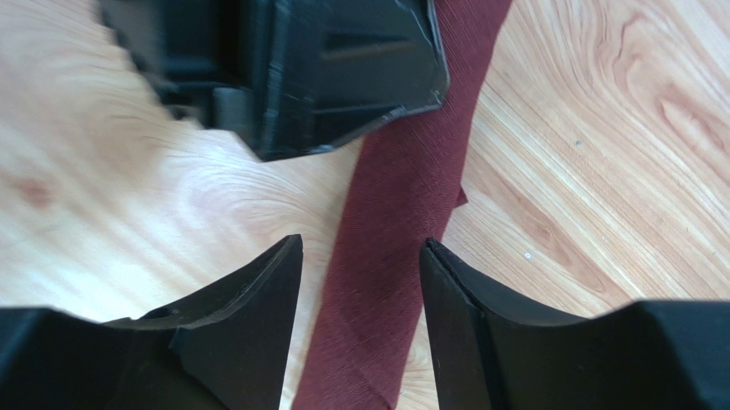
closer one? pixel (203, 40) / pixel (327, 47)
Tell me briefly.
That's pixel (203, 40).

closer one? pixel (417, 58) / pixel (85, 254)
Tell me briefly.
That's pixel (417, 58).

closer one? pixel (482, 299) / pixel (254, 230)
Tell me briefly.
That's pixel (482, 299).

